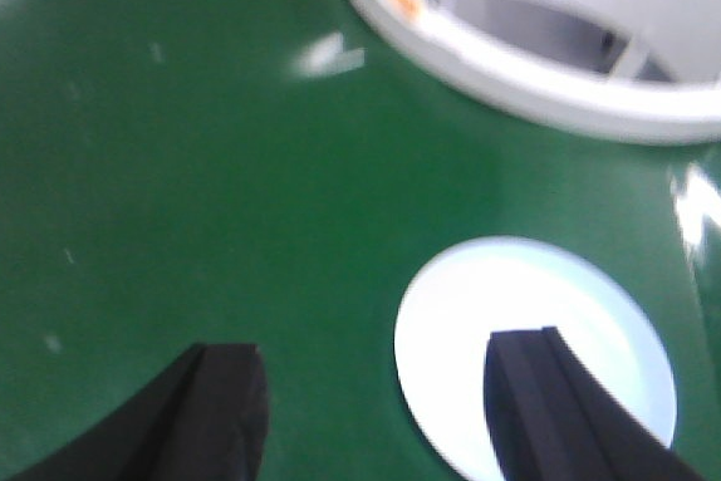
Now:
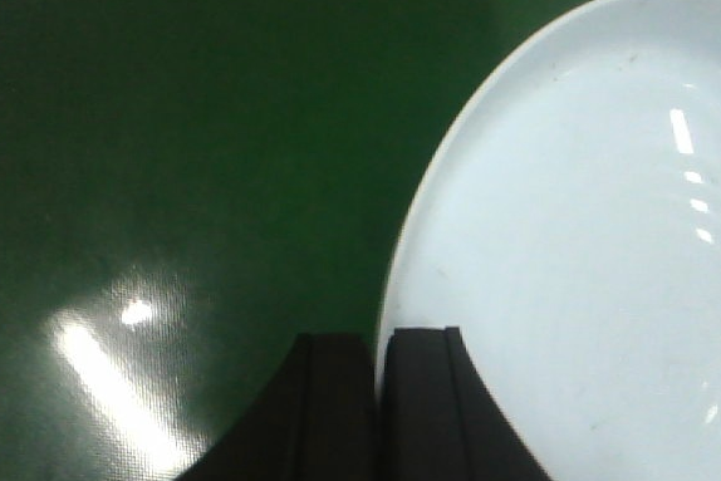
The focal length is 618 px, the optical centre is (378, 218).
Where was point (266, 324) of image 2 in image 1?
[375, 287]
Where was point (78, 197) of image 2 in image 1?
[286, 217]
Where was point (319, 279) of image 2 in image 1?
[404, 270]
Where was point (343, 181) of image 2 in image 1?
[419, 227]
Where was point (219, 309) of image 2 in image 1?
[351, 276]
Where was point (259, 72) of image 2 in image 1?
[379, 173]
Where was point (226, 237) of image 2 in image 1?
[357, 244]
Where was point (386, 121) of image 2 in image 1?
[444, 203]
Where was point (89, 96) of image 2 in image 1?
[296, 174]
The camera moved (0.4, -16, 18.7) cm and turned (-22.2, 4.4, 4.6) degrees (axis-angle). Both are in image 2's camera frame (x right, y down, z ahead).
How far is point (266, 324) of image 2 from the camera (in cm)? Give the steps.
Same point in image 1: (375, 287)
Lens distortion: small
Corrected for the turn = (375, 287) rotated by (22.2, -4.4, -4.6) degrees = (322, 45)
Disparity in y = 45 - 324 = -279 px
Pixels from centre = 45 - 218 = -173 px
Depth = (focal length × move down - pixels from centre × move ahead) / disparity = (618 × (-16) - (-173) × 18.7) / (-279) = (-9888 - (-3235.1)) / (-279) = -6652.9 / (-279) = 23.8 cm
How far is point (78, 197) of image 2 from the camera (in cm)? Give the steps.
Same point in image 1: (286, 217)
Lens distortion: small
Corrected for the turn = (286, 217) rotated by (22.2, -4.4, -4.6) degrees = (217, -27)
Disparity in y = -27 - 197 = -224 px
Pixels from centre = -27 - 218 = -245 px
Depth = (focal length × move down - pixels from centre × move ahead) / disparity = (618 × (-16) - (-245) × 18.7) / (-224) = (-9888 - (-4581.5)) / (-224) = -5306.5 / (-224) = 23.7 cm
